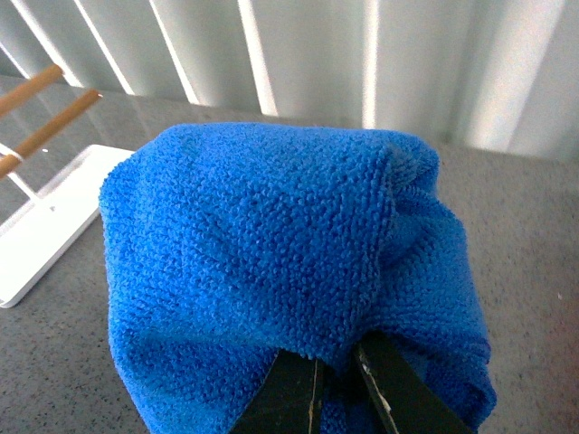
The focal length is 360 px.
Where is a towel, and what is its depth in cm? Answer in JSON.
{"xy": [260, 239], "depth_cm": 7.5}
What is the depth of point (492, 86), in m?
0.379
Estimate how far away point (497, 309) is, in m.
0.299
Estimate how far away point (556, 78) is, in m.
0.342
